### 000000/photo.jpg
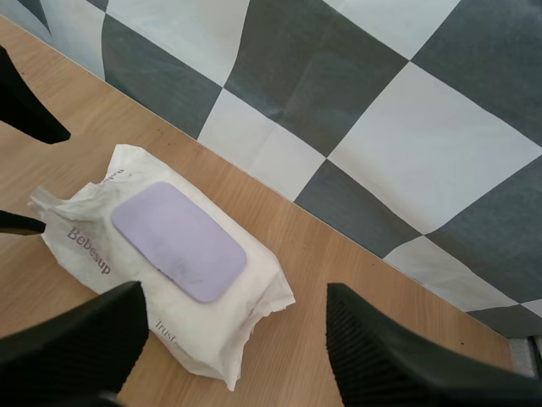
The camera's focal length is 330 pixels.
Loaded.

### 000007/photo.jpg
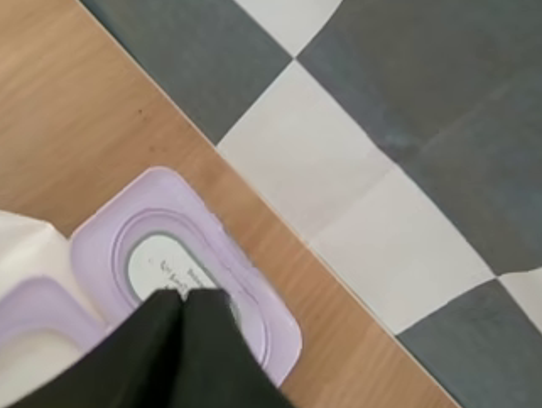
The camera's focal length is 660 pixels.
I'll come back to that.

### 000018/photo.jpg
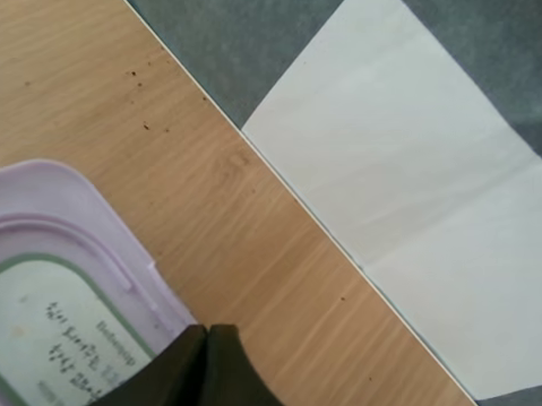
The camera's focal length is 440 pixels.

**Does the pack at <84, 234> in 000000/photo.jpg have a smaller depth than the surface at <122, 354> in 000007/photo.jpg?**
no

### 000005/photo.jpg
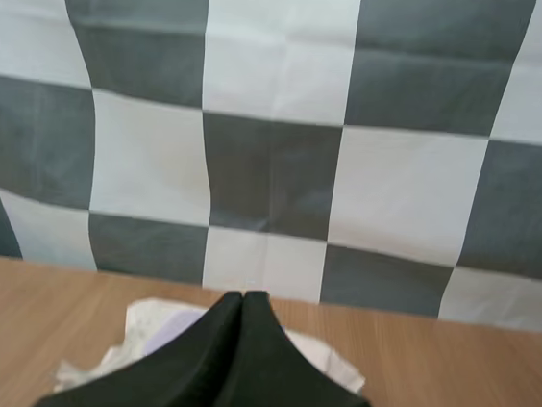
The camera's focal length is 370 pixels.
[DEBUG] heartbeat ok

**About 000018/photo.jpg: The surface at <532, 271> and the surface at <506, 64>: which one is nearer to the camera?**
the surface at <506, 64>

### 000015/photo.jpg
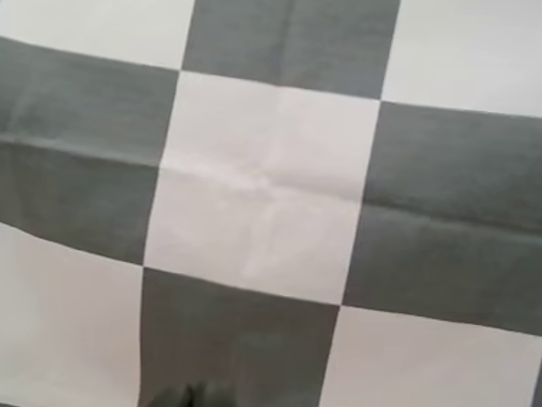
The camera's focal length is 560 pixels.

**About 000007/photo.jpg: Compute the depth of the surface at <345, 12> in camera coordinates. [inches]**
12.0 inches

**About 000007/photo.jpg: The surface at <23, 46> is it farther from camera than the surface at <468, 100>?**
yes

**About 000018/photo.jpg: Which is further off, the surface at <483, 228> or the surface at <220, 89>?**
the surface at <220, 89>

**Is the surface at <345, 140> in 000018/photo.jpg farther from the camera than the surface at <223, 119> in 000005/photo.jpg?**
no

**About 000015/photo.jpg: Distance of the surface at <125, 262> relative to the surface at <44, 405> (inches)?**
6.0 inches

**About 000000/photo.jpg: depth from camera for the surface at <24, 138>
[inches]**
13.4 inches

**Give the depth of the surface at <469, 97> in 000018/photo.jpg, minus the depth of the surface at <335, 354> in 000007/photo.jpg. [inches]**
-9.6 inches

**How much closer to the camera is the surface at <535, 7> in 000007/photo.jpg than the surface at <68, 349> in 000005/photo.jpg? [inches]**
6.1 inches

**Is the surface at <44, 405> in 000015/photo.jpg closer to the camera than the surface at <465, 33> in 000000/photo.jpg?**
no

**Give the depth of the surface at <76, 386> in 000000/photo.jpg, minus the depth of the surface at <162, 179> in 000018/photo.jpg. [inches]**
-3.0 inches

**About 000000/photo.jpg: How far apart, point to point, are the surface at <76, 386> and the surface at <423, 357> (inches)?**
3.1 inches

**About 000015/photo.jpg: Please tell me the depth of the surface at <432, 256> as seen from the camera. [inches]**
16.0 inches

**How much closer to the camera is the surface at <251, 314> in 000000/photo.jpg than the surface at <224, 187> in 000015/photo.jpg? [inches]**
5.3 inches

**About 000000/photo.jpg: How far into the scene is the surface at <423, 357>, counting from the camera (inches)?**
2.6 inches

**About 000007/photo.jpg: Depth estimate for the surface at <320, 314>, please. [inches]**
15.1 inches

